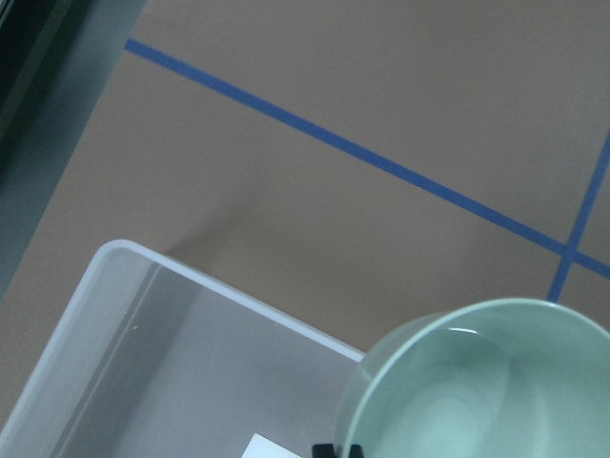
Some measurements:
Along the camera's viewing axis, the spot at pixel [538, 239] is 38 cm out.
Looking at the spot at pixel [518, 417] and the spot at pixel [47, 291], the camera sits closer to the spot at pixel [518, 417].
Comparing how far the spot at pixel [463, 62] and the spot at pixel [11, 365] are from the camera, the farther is the spot at pixel [463, 62].
